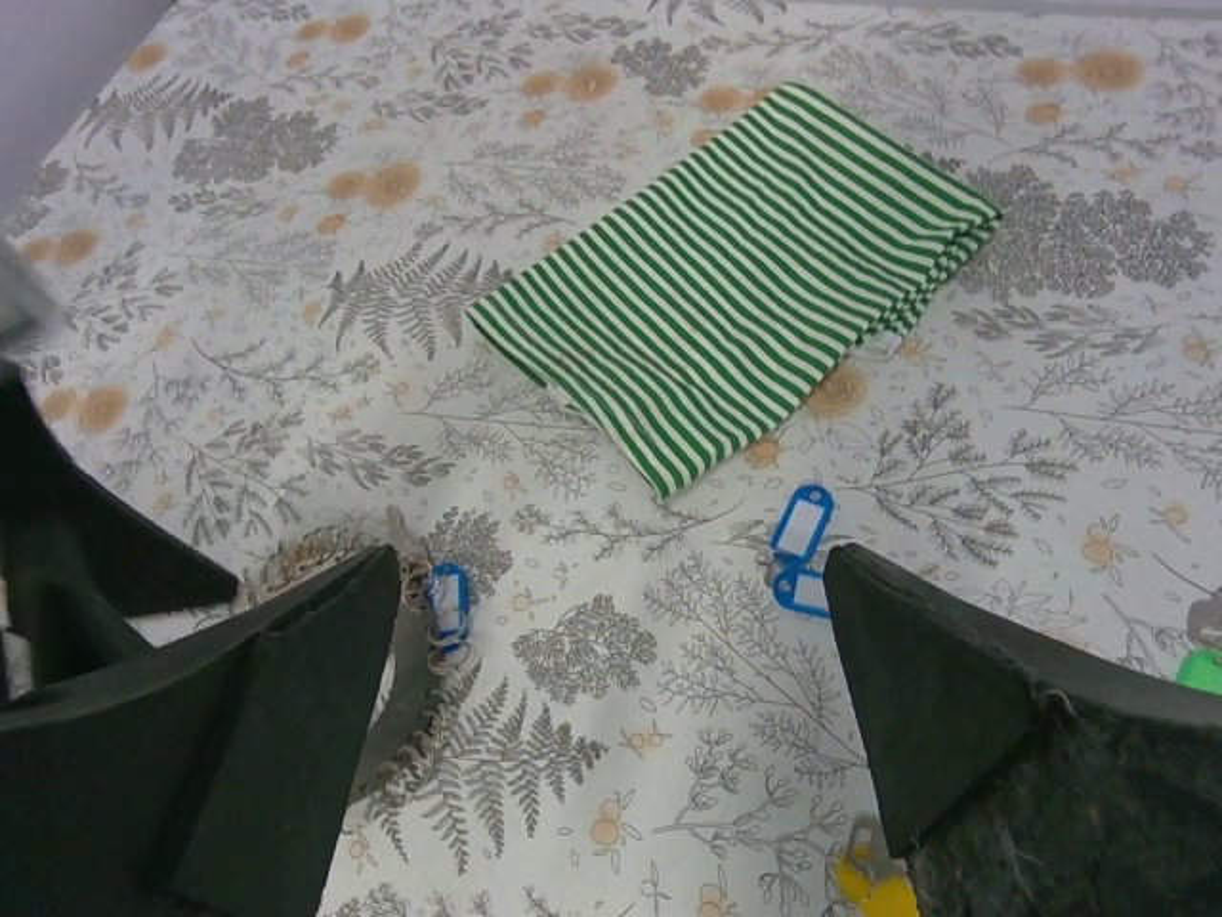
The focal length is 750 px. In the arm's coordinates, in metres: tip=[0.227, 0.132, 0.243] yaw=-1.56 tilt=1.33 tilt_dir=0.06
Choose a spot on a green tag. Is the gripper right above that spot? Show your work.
Green tag: pixel (1194, 669)
Where the gripper would land: (716, 719)
Gap right in the image ~ 0.215 m
Gap up in the image ~ 0.015 m
Image right, in the arm's axes = (cos(yaw), sin(yaw)) = (cos(-1.56), sin(-1.56)) = (0.011, -1.000)
Image up, in the arm's axes = (-sin(yaw), cos(yaw)) = (1.000, 0.011)
Move = gap right * image right + gap up * image up = 0.215 * (0.011, -1.000) + 0.015 * (1.000, 0.011) = (0.017, -0.215) m
Target = tip + move = (0.227, 0.132) + (0.017, -0.215) = (0.244, -0.083) m
Length of the move = sqrt(0.017**2 + (-0.215)**2) = 0.216 m
Lined up (within 0.02 m)? 0.216 >= 0.02, so no
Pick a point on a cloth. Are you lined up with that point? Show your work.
Cloth: pixel (684, 323)
Where the gripper would land: (716, 719)
Gap right in the image ~ -0.006 m
Gap up in the image ~ 0.228 m
Image right, in the arm's axes = (cos(yaw), sin(yaw)) = (cos(-1.56), sin(-1.56)) = (0.011, -1.000)
Image up, in the arm's axes = (-sin(yaw), cos(yaw)) = (1.000, 0.011)
Move = gap right * image right + gap up * image up = -0.006 * (0.011, -1.000) + 0.228 * (1.000, 0.011) = (0.228, 0.009) m
Target = tip + move = (0.227, 0.132) + (0.228, 0.009) = (0.455, 0.141) m
Length of the move = sqrt(0.228**2 + 0.009**2) = 0.228 m
Lined up (within 0.02 m)? 0.228 >= 0.02, so no
